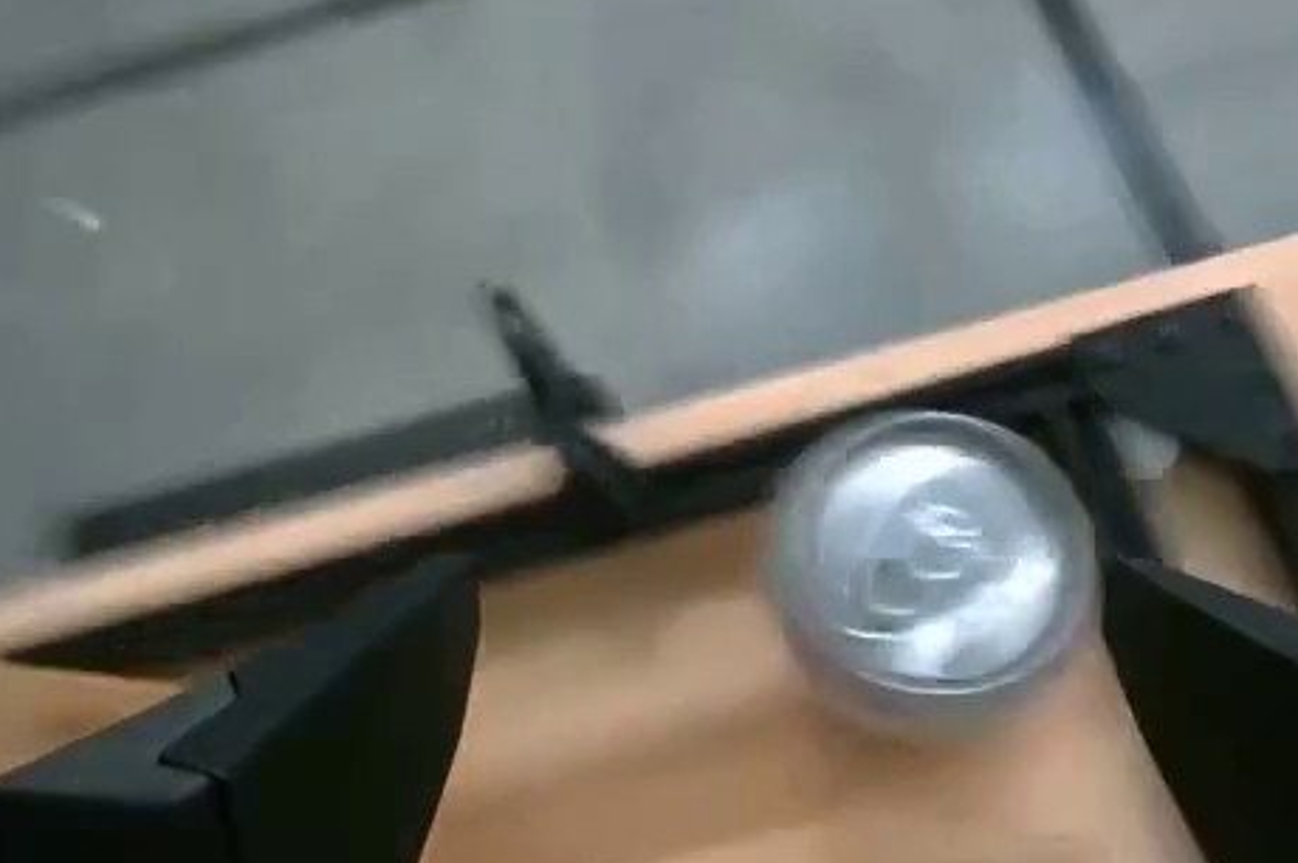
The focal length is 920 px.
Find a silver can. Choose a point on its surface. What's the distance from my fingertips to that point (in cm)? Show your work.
Where the fingertips would meet: pixel (818, 588), depth ≈ 10.9 cm
Silver can: pixel (932, 590), depth ≈ 17.3 cm
Forward = object depth - fingertip depth = 17.3 - 10.9 = 6.4 cm
Right of the fingertips ≈ 2.8 cm
Down from the fingertips ≈ 1.2 cm
Straight-line distance = √(forward² + right² + down²) = √(6.4² + 2.8² + 1.2²) = 7.1 cm
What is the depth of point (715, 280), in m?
1.28
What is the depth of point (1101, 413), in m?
0.29
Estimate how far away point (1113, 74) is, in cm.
133.0
